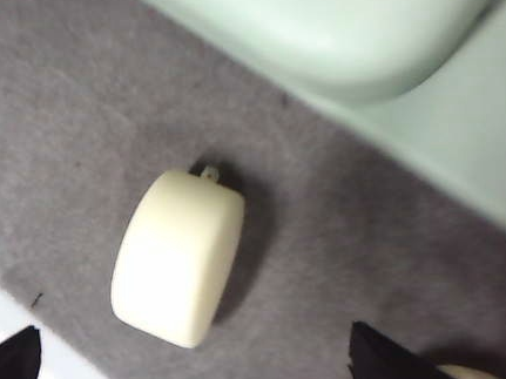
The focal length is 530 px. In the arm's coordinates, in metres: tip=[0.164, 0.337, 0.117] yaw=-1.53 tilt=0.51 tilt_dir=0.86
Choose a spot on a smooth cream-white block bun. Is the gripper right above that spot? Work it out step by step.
Smooth cream-white block bun: pixel (176, 256)
Going straight down, the gripper lands at: (285, 284)
Gap right in the picture: about -0.028 m
Gap up in the picture: about 0.014 m
Picture right, in the arm's axes = (cos(yaw), sin(yaw)) = (cos(-1.53), sin(-1.53)) = (0.041, -0.999)
Picture up, in the arm's axes = (-sin(yaw), cos(yaw)) = (0.999, 0.041)
Move = gap right * picture right + gap up * picture up = -0.028 * (0.041, -0.999) + 0.014 * (0.999, 0.041) = (0.013, 0.029) m
Target = tip + move = (0.164, 0.337) + (0.013, 0.029) = (0.177, 0.366) m
Length of the move = sqrt(0.013^2 + 0.029^2) = 0.032 m
Lined up (within 0.02 m)? 0.032 >= 0.02, so no
